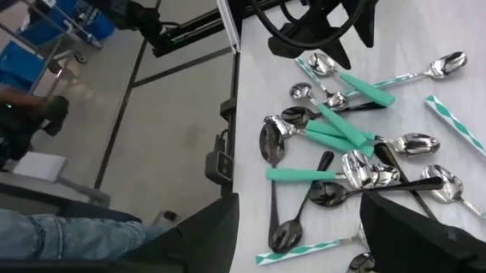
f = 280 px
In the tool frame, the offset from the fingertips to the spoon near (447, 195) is 7.9 inches right, 4.2 inches down and 7.9 inches forward.
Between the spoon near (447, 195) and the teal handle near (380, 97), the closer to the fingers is the spoon.
